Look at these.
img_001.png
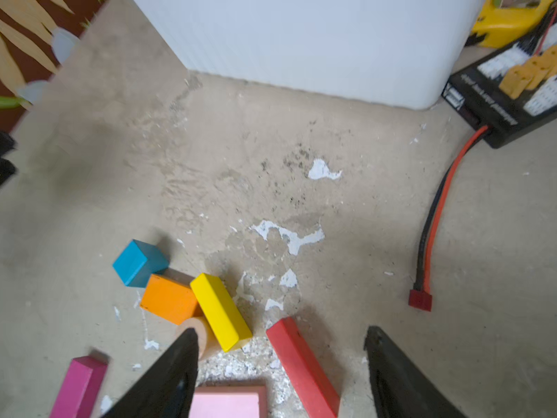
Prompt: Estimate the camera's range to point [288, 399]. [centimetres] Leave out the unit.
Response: 17.2

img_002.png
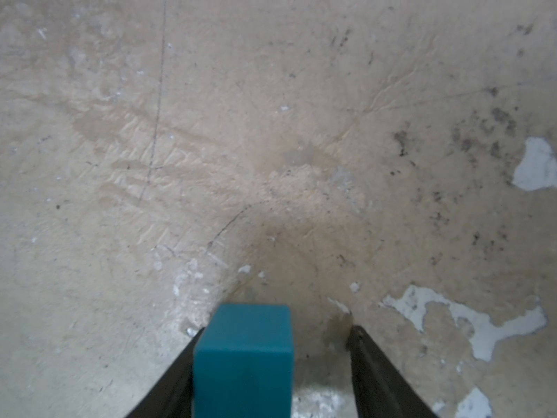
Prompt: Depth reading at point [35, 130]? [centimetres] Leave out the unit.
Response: 9.6

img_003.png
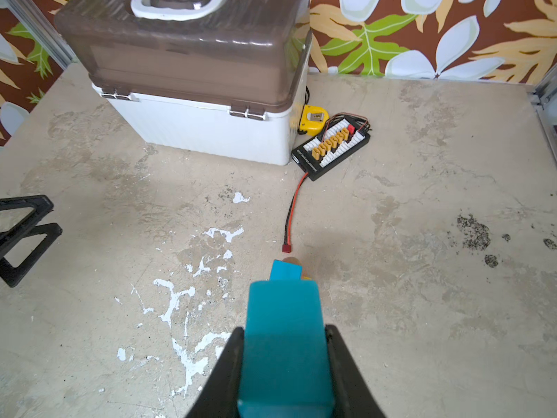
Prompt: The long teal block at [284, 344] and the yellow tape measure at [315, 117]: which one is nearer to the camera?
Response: long teal block

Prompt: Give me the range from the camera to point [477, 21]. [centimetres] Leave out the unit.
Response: 43.5

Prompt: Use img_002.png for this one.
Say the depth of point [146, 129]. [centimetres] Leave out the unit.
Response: 9.6

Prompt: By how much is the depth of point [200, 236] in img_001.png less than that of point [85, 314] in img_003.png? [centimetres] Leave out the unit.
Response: 12.5

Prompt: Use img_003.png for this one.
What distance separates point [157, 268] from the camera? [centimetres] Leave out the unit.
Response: 38.4

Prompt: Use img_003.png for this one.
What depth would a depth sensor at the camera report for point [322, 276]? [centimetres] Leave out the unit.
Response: 35.8

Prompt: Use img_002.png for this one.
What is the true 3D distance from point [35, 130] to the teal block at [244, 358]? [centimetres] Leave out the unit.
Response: 11.6

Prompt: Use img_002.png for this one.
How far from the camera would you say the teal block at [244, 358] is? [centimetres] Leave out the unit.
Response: 7.1

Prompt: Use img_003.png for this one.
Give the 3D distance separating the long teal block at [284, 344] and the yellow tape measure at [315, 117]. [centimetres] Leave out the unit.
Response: 43.8

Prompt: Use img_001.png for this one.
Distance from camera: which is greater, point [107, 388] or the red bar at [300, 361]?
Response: point [107, 388]

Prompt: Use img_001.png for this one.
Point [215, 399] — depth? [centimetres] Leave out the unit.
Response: 17.3

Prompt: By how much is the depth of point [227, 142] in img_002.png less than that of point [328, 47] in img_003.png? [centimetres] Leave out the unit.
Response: 42.9

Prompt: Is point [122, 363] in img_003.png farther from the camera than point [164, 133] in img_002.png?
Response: Yes

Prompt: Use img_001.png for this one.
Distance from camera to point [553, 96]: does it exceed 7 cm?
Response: Yes

